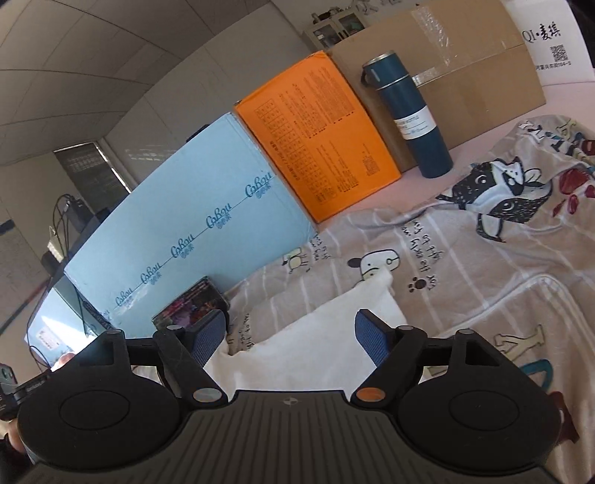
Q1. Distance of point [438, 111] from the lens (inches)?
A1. 16.1

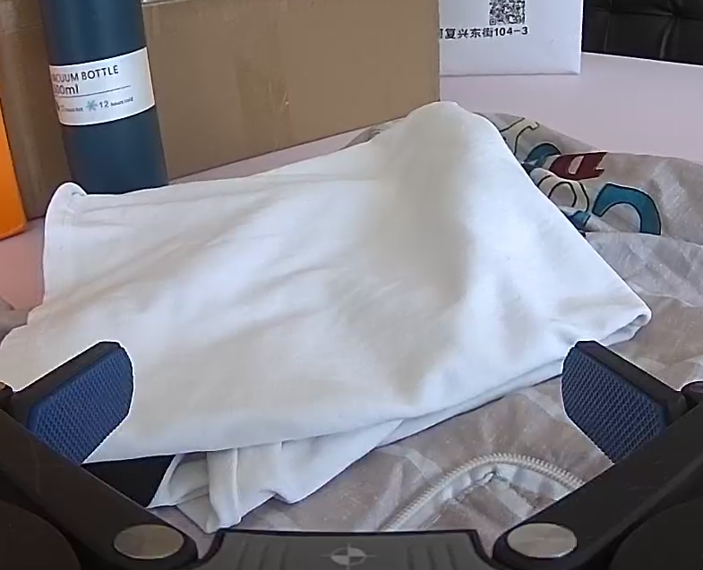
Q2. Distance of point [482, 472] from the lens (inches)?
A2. 7.7

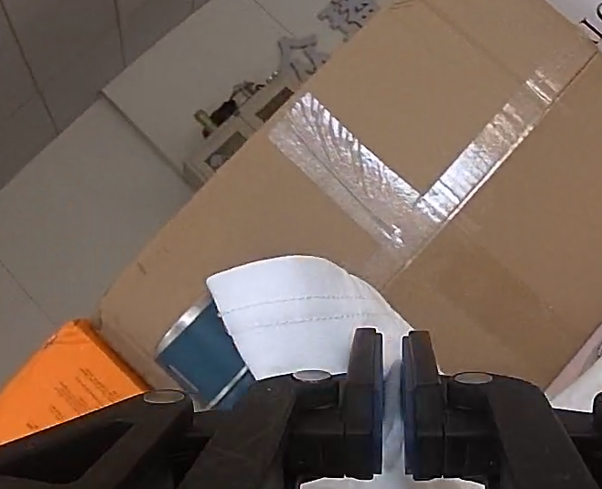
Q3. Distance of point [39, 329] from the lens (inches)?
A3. 149.0

